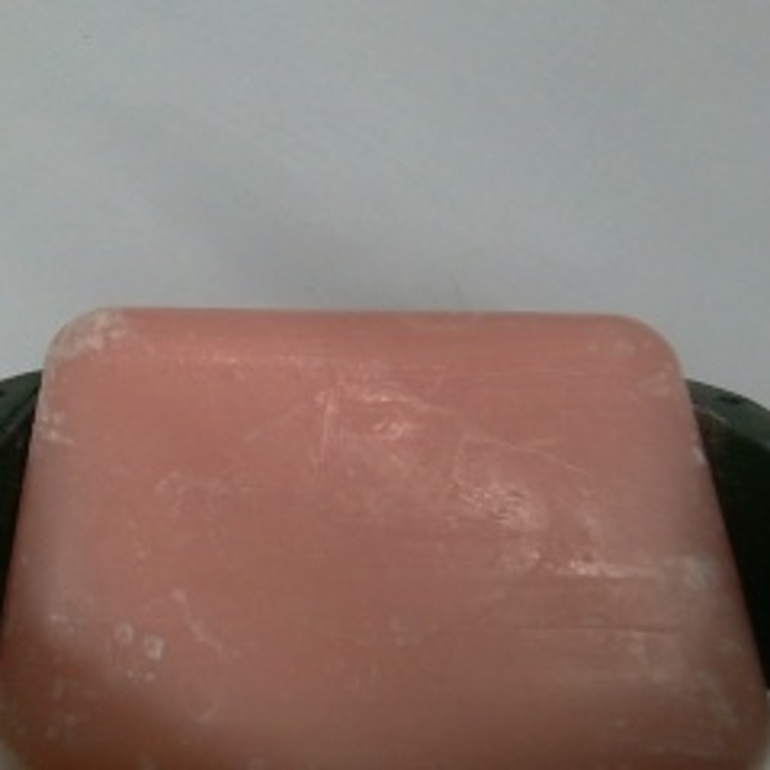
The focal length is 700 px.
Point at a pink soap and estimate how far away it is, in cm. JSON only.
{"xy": [373, 553], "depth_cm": 6.8}
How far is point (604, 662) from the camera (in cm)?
6.4
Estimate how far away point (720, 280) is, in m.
0.128
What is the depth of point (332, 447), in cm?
7.3
